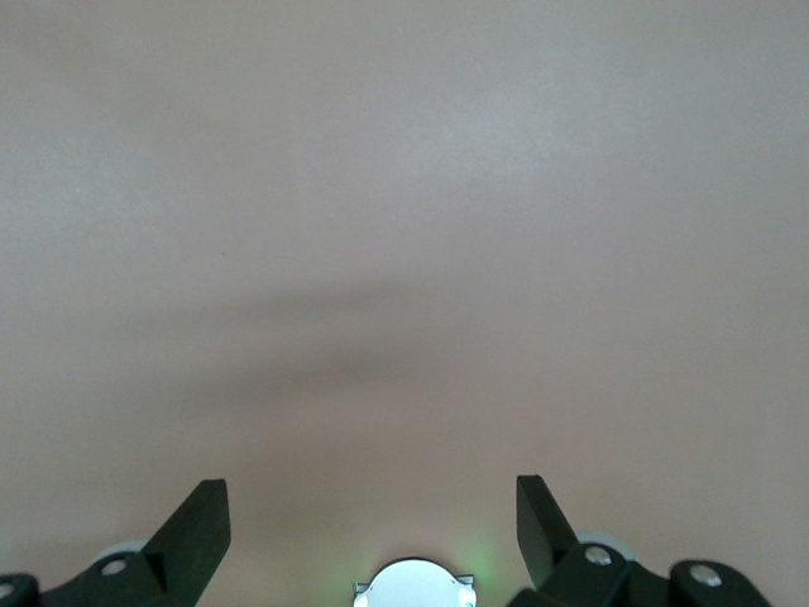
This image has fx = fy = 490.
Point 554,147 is 0.000m above the table.
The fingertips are 0.495m off the table.
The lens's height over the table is 0.643m.
